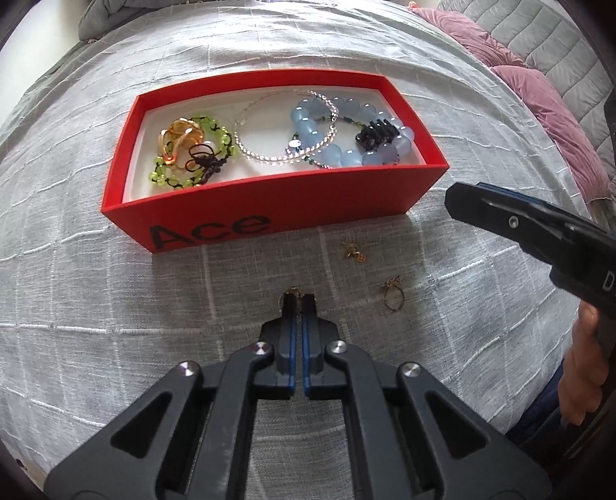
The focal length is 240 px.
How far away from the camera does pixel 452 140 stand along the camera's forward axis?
0.685 ft

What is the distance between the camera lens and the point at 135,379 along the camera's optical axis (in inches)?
3.92

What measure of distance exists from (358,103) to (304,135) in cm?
5.4

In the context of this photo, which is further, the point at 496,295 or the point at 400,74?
the point at 400,74

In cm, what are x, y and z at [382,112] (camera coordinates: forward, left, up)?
(13.3, -5.6, 8.6)

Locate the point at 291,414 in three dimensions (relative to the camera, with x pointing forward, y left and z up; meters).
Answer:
(0.104, 0.003, -0.094)

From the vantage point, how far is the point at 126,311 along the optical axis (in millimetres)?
113

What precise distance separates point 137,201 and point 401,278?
153 millimetres

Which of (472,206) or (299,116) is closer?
(472,206)

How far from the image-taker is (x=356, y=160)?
0.386ft

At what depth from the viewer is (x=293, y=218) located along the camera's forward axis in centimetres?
13.0

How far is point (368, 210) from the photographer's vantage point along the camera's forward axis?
0.14m

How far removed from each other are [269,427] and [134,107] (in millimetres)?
206

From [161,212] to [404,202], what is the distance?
0.455 feet

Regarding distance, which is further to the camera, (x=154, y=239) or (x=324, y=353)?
(x=154, y=239)

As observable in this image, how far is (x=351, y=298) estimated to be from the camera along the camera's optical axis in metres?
0.13

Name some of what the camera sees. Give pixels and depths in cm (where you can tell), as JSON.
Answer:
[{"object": "small gold ring", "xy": [292, 291]}, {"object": "green bead bracelet", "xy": [181, 169]}, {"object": "red box", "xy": [215, 215], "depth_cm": 10.8}, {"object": "blue bead bracelet", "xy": [387, 152]}, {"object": "clear bead bracelet", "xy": [277, 153]}]

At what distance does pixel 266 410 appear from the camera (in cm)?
10.4
